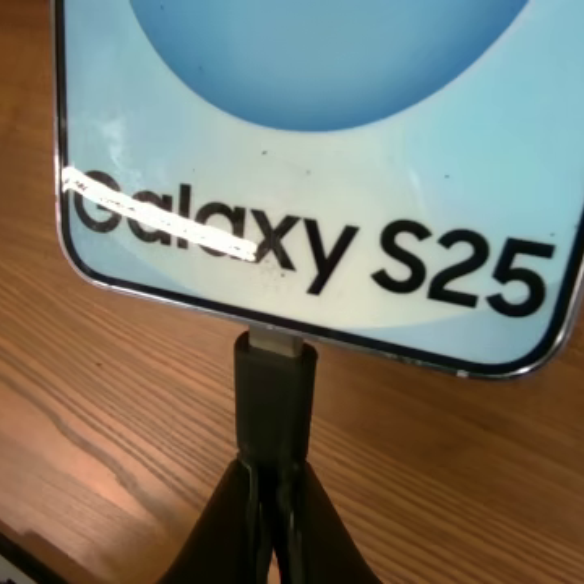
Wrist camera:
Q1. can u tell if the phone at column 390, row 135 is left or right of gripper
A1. Right.

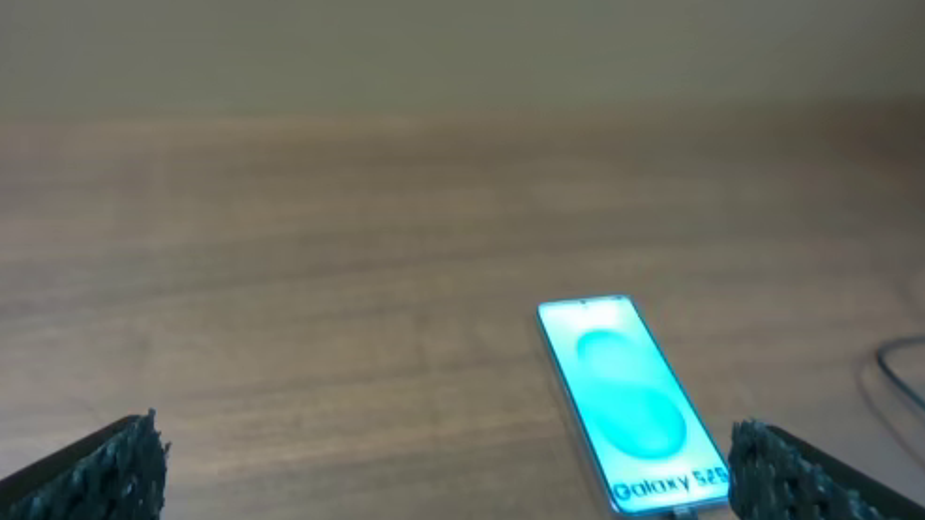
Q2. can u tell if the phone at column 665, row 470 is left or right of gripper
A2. Right.

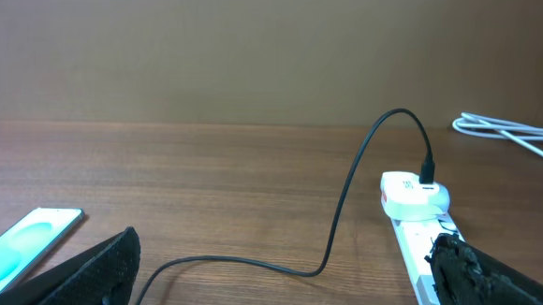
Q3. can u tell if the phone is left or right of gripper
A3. Left.

